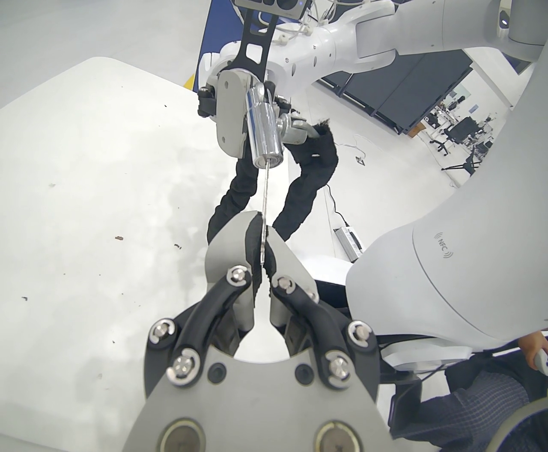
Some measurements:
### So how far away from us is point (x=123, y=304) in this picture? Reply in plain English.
Maybe 9.9 inches.

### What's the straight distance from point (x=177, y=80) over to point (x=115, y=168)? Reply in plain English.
My estimate is 75.8 inches.

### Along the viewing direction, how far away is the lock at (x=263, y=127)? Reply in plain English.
4.9 inches or so.

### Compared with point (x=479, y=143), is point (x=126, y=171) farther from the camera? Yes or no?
no

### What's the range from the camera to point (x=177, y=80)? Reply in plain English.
The camera is 69.3 inches from point (x=177, y=80).

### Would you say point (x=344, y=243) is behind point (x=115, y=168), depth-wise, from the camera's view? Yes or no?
yes

